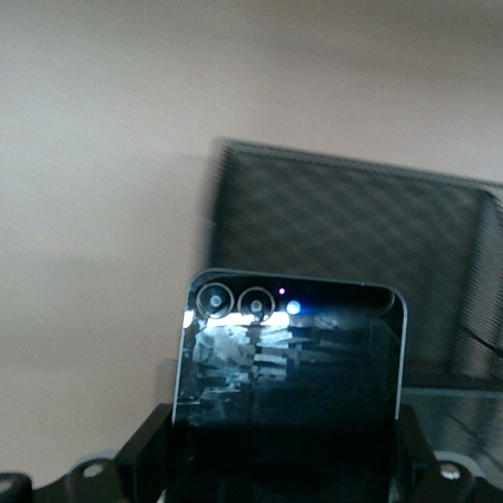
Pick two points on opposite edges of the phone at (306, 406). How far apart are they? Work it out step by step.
Physical size ≈ 7.6 cm
Edge pixels: (175, 393), (397, 415)
Size in the image = √((397 − 175)² + (415 − 393)²) = 223 px
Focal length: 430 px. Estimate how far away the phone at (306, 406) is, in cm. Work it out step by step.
Depth = focal length × physical size ÷ size in the image = 430 × 7.6 ÷ 223 = 14.7 cm
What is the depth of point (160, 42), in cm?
33.4
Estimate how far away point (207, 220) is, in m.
0.36
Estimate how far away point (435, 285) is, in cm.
40.5
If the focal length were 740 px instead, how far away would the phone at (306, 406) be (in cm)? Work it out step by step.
Depth = focal length × physical size ÷ size in the image = 740 × 7.6 ÷ 223 = 25.2 cm
